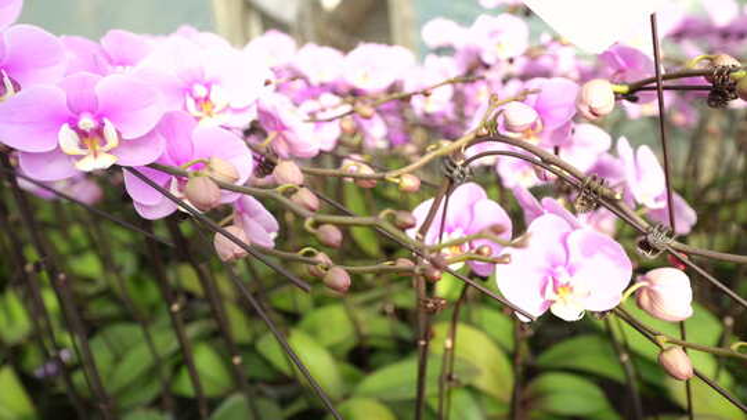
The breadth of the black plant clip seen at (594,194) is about 2 cm.
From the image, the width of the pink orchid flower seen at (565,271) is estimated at 8 cm.
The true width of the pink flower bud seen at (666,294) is 3 cm.
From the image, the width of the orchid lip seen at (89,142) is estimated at 3 cm.
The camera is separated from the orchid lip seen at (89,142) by 48 cm.
